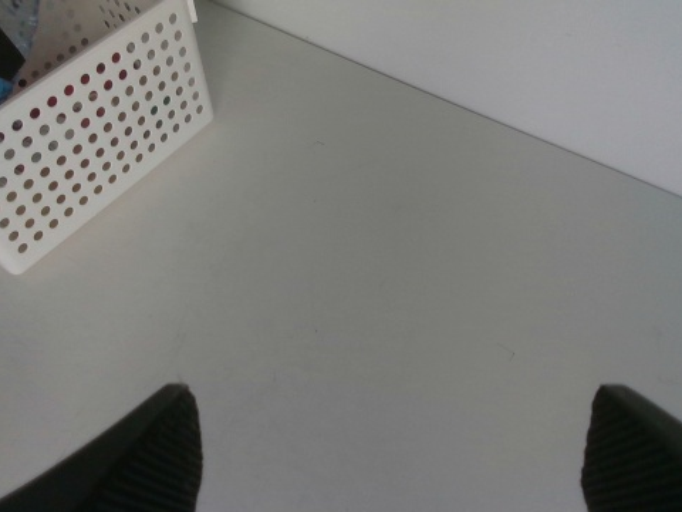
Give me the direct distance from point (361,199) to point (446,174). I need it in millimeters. 82
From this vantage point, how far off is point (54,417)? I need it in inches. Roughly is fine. 19
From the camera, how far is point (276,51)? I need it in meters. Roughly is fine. 0.72
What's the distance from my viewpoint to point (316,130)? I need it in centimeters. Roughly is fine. 64
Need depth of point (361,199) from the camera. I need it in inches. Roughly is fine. 23
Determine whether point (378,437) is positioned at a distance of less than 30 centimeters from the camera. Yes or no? No.
